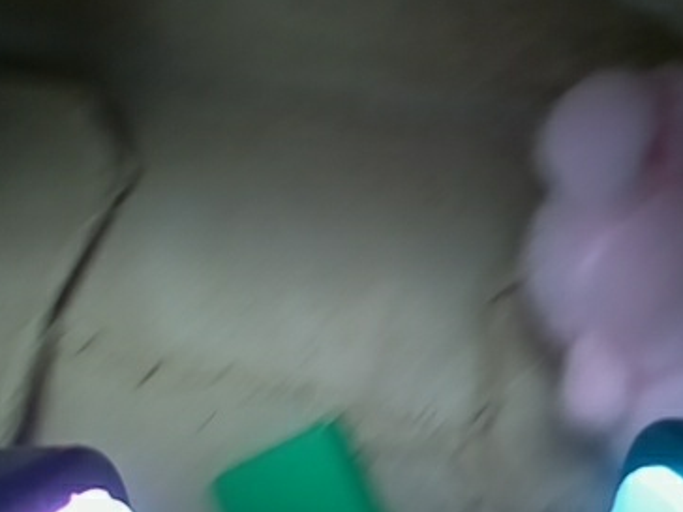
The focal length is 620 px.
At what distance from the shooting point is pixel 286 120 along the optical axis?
0.509 ft

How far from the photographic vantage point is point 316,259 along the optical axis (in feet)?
0.490

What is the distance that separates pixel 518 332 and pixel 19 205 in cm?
12.8

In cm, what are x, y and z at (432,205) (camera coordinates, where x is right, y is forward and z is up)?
(2.2, 15.0, 1.2)

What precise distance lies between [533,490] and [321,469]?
0.156 feet

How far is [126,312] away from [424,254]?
73 millimetres

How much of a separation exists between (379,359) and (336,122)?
0.194 ft

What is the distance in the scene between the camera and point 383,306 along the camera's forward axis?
0.482 ft

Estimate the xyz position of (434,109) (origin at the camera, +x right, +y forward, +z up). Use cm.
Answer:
(2.3, 15.4, 3.6)

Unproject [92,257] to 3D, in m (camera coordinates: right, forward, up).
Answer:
(-0.061, 0.152, 0.000)

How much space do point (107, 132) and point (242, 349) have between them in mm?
67

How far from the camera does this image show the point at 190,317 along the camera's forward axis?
0.482ft

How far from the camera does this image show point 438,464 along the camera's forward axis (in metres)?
0.139

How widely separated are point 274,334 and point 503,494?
0.063m

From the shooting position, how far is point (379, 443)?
0.140 m

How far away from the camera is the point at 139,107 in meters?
0.159

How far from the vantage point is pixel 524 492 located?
0.135 metres

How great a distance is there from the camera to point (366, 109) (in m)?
0.155
